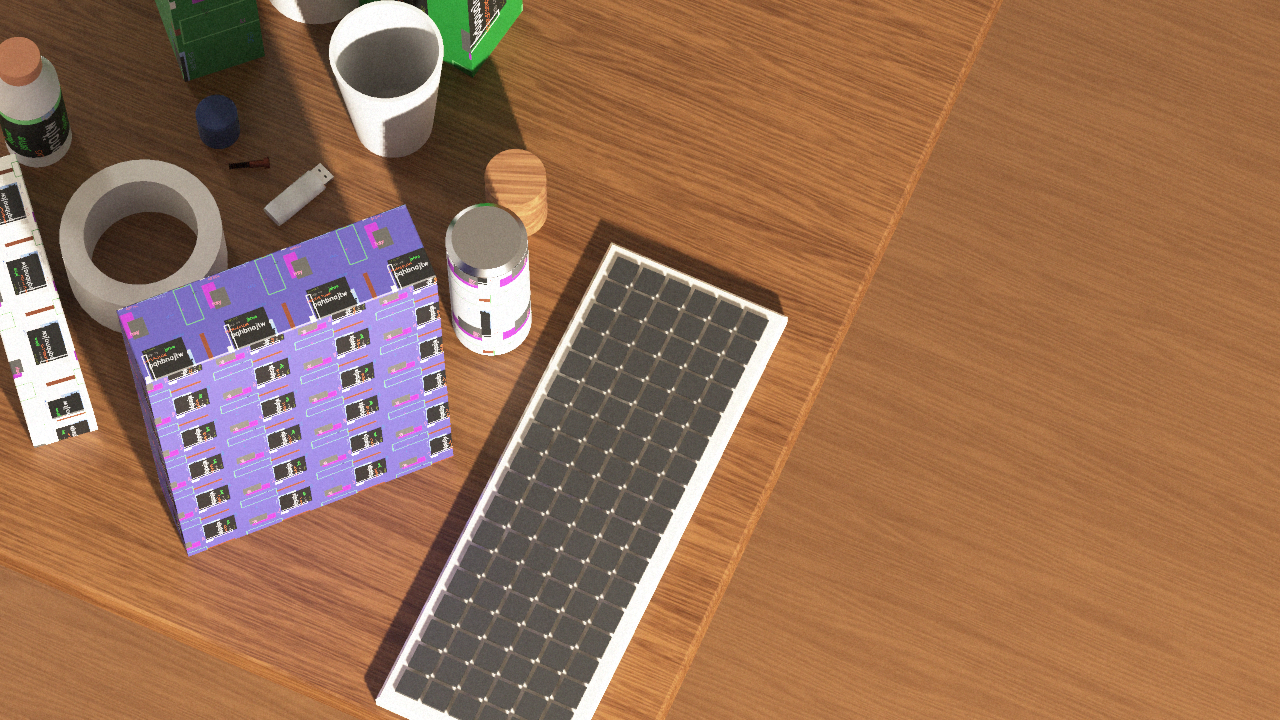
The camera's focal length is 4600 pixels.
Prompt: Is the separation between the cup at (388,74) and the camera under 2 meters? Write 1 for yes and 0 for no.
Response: 0

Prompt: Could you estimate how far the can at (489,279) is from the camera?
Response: 2.96 meters

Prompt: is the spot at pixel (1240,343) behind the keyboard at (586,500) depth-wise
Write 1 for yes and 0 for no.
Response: 1

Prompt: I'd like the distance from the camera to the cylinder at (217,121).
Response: 3.11 meters

